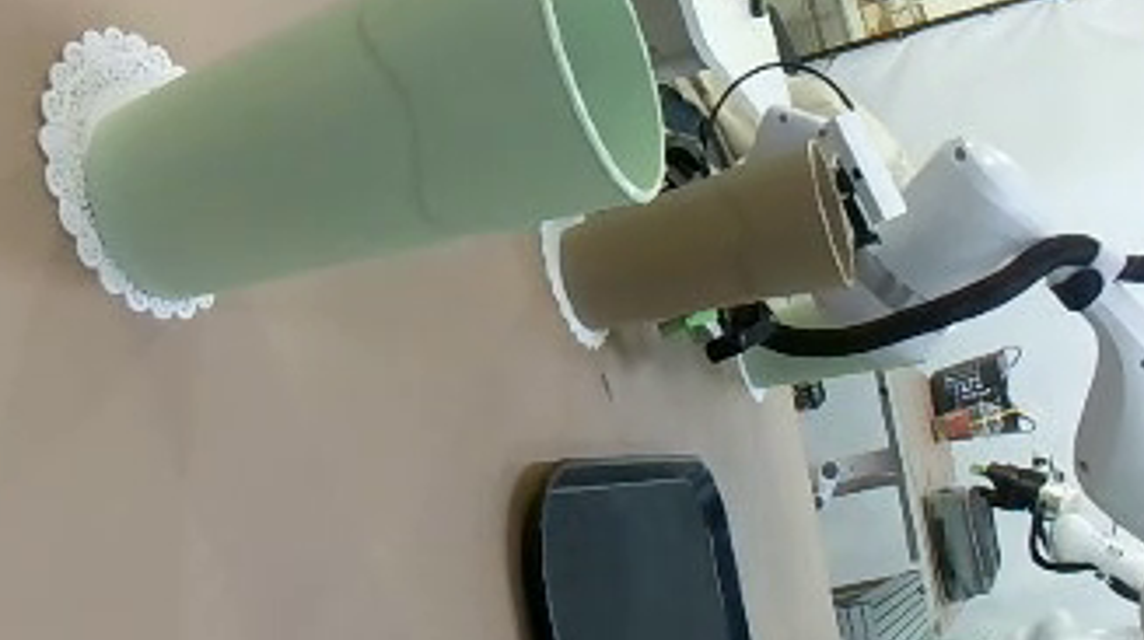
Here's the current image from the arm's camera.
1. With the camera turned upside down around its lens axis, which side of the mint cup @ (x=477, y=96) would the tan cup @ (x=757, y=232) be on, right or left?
left
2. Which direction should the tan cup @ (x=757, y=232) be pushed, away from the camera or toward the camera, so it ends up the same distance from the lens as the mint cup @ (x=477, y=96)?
toward the camera
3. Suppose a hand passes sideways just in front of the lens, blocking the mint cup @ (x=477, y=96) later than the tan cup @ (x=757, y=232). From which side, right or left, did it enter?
right
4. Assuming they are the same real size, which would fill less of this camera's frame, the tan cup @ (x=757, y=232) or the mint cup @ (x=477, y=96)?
the tan cup
